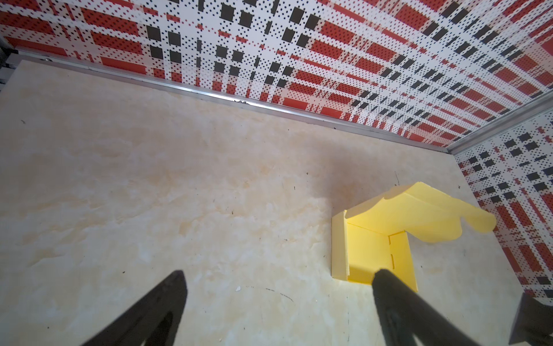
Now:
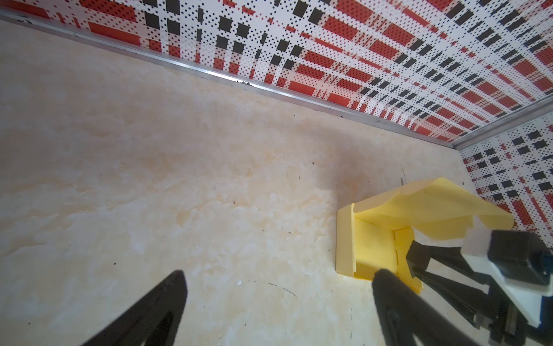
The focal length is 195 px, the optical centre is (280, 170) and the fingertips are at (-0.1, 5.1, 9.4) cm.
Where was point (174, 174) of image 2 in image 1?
[176, 188]
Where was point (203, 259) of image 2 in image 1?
[204, 267]
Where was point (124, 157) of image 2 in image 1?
[132, 175]
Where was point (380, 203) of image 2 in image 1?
[368, 208]
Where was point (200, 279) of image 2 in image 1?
[201, 286]
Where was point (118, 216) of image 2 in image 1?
[127, 228]
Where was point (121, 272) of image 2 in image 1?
[129, 279]
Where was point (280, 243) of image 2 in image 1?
[276, 250]
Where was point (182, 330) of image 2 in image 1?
[184, 333]
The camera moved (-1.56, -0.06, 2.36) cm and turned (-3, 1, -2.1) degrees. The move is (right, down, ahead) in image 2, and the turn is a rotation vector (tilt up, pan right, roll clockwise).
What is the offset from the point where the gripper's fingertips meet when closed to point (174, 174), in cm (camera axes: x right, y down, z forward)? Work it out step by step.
In image 1: (176, 188)
Lens distortion: small
Without the rotation = (176, 188) rotated by (3, -1, 2.1) degrees = (171, 174)
Disparity in x = 171 - 174 = -3 px, too small to triangulate
Depth ~ 27.4 cm
Right of the camera = (x - centre x) * depth / focal length = (174 - 280) * 27.4 / 195 = -14.9 cm
Down from the camera = (y - centre y) * depth / focal length = (174 - 170) * 27.4 / 195 = 0.6 cm
From the fingertips = (right, down, depth) - fingertips = (-14.9, 0.6, 27.4) - (-0.1, 5.1, 9.4) = (-14.8, -4.5, 18.0) cm
If I closed now, would that point be between the fingertips? no
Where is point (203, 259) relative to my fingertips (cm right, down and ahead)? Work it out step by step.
In image 1: (204, 267)
Lens distortion: small
Without the rotation = (204, 267) rotated by (3, -1, 2.1) degrees = (199, 252)
Disparity in y = 252 - 259 = -7 px, too small to triangulate
Depth ~ 25.2 cm
Right of the camera ~ -10.0 cm
Down from the camera ~ 10.8 cm
From the fingertips = (right, down, depth) - fingertips = (-10.0, 10.8, 25.2) - (-0.1, 5.1, 9.4) = (-9.9, 5.7, 15.8) cm
If I closed now, would that point be between the fingertips? no
